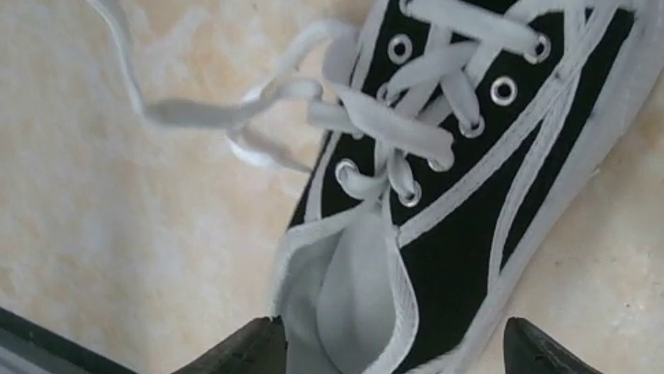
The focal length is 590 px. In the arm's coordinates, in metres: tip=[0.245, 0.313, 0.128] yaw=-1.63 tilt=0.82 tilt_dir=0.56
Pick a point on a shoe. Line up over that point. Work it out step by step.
Shoe: pixel (492, 77)
Going straight down, the gripper lands at: (490, 272)
Gap right in the picture ≈ -0.001 m
Gap up in the picture ≈ 0.063 m
Picture right, in the arm's axes = (cos(yaw), sin(yaw)) = (cos(-1.63), sin(-1.63)) = (-0.059, -0.998)
Picture up, in the arm's axes = (-sin(yaw), cos(yaw)) = (0.998, -0.059)
Move = gap right × picture right + gap up × picture up = -0.001 × (-0.059, -0.998) + 0.063 × (0.998, -0.059) = (0.063, -0.003) m
Goal = tip + move = (0.245, 0.313) + (0.063, -0.003) = (0.308, 0.310) m
Length of the move = √(0.063² + (-0.003)²) = 0.063 m
Lined up before the move (within 0.02 m)? 0.063 ≥ 0.02, so no
